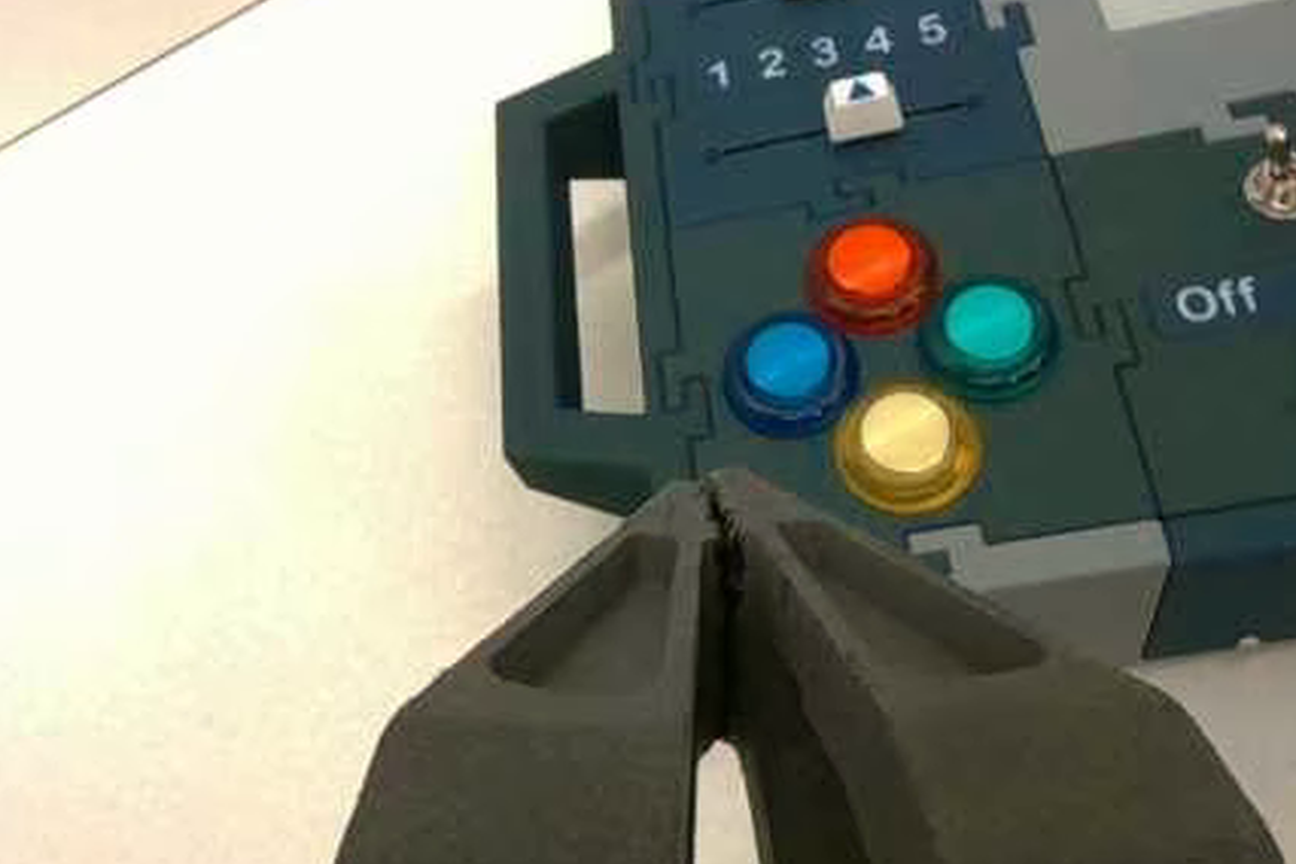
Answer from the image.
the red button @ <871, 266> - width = 3.0 cm.
